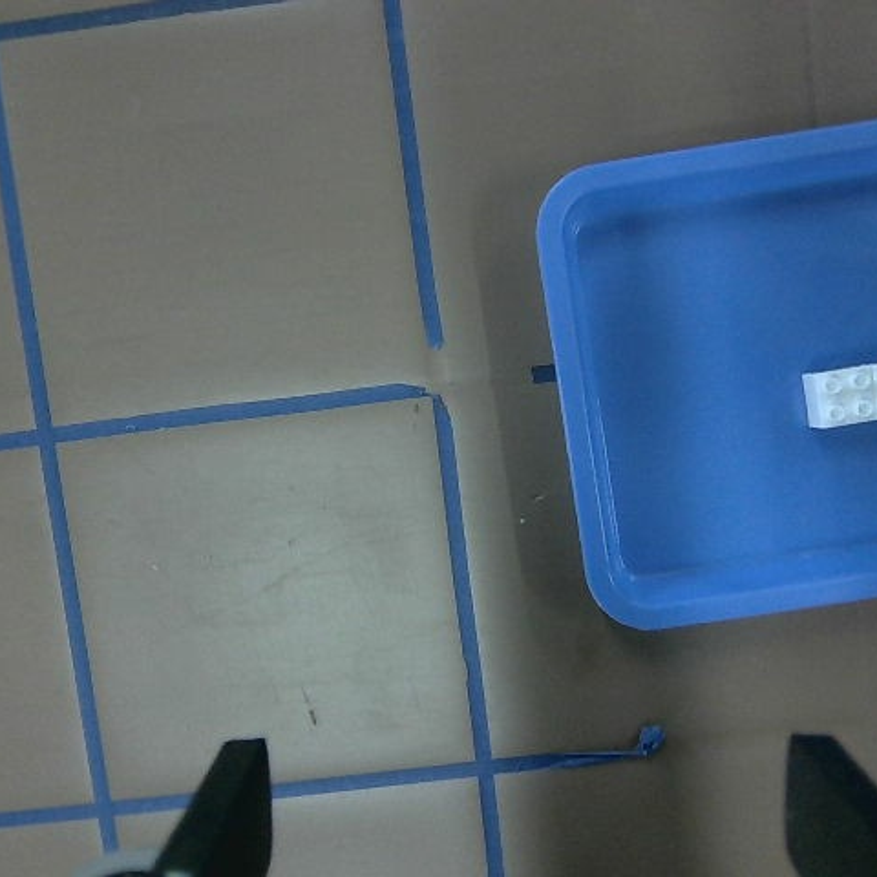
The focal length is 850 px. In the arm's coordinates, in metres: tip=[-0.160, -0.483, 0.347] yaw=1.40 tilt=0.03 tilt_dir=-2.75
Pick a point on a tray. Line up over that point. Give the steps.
Tray: pixel (753, 603)
Going straight down, the gripper lands at: (498, 490)
Gap right in the image ≈ 0.145 m
Gap up in the image ≈ -0.063 m
Image right, in the arm's axes = (cos(yaw), sin(yaw)) = (cos(1.40), sin(1.40)) = (0.170, 0.985)
Image up, in the arm's axes = (-sin(yaw), cos(yaw)) = (-0.985, 0.170)
Move = gap right · image right + gap up · image up = 0.145 · (0.170, 0.985) + (-0.063) · (-0.985, 0.170) = (0.087, 0.132) m
Target = tip + move = (-0.160, -0.483) + (0.087, 0.132) = (-0.073, -0.351) m
Length of the move = √(0.087² + 0.132²) = 0.158 m
Lined up already (within 0.02 m)? 0.158 ≥ 0.02, so no
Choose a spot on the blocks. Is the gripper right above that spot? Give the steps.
Blocks: pixel (863, 391)
Going straight down, the gripper lands at: (498, 490)
Gap right in the image ≈ 0.209 m
Gap up in the image ≈ 0.057 m
Image right, in the arm's axes = (cos(yaw), sin(yaw)) = (cos(1.40), sin(1.40)) = (0.170, 0.985)
Image up, in the arm's axes = (-sin(yaw), cos(yaw)) = (-0.985, 0.170)
Move = gap right · image right + gap up · image up = 0.209 · (0.170, 0.985) + 0.057 · (-0.985, 0.170) = (-0.021, 0.216) m
Target = tip + move = (-0.160, -0.483) + (-0.021, 0.216) = (-0.181, -0.267) m
Length of the move = √((-0.021)² + 0.216²) = 0.217 m
Lined up (within 0.02 m)? 0.217 ≥ 0.02, so no
